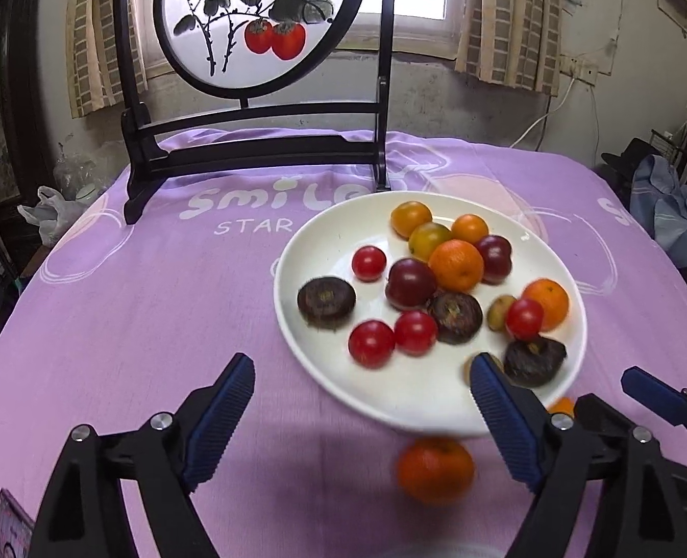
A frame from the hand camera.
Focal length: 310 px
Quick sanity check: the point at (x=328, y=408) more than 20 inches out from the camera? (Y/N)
N.
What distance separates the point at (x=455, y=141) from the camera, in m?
0.482
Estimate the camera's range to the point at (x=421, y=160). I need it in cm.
43.5
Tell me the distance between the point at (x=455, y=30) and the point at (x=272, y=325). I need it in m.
1.030
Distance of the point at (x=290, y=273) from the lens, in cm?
24.6
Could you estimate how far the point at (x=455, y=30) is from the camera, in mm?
714
